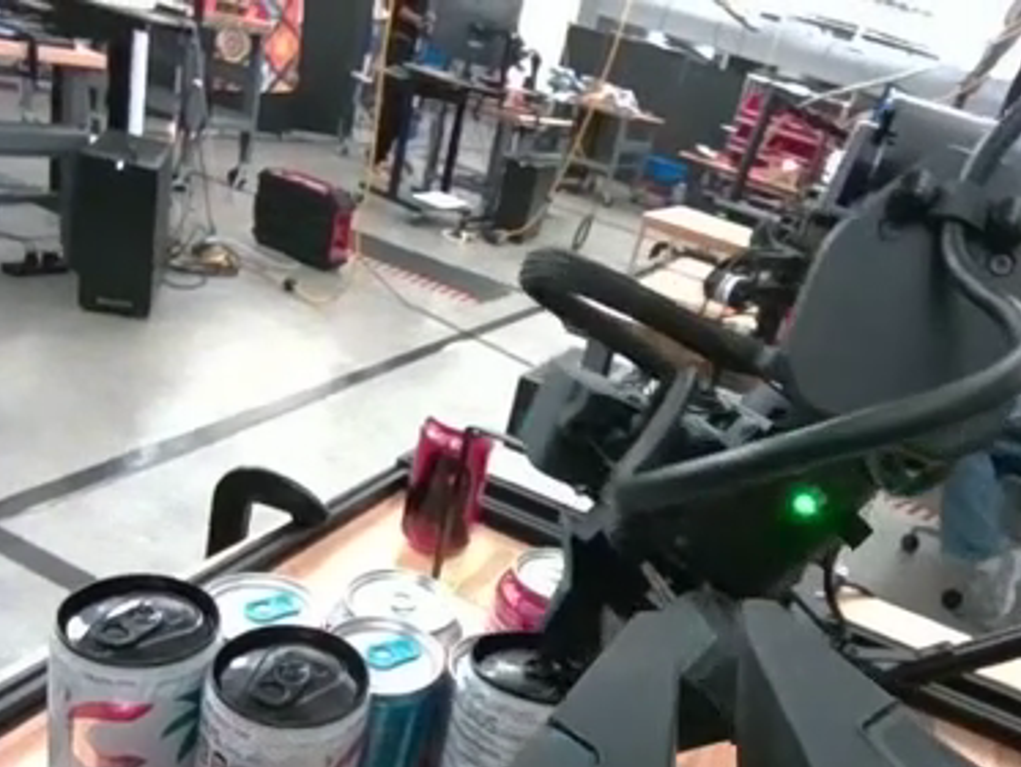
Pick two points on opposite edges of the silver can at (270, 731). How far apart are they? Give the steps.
Physical size ≈ 5.3 cm
Opposite edges: (203, 722), (361, 744)
Size in pixels = sqrt((361 - 203)^2 + (744 - 722)^2) = 160 px
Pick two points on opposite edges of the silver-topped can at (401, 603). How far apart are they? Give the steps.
Physical size ≈ 5.4 cm
Opposite edges: (345, 593), (458, 613)
Size in pixels = sqrt((458 - 345)^2 + (613 - 593)^2) = 115 px
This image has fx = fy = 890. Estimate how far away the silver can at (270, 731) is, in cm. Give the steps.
Depth = focal length * physical size / size in pixels = 890 * 5.3 / 160 = 29.5 cm
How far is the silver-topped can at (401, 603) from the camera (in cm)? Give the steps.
Depth = focal length * physical size / size in pixels = 890 * 5.4 / 115 = 41.8 cm
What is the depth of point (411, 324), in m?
4.083
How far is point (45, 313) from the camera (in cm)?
316.0
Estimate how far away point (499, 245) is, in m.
5.707
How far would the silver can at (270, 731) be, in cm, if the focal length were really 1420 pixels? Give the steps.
Depth = focal length * physical size / size in pixels = 1420 * 5.3 / 160 = 47.0 cm
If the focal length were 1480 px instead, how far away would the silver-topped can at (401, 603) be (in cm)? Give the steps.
Depth = focal length * physical size / size in pixels = 1480 * 5.4 / 115 = 69.5 cm
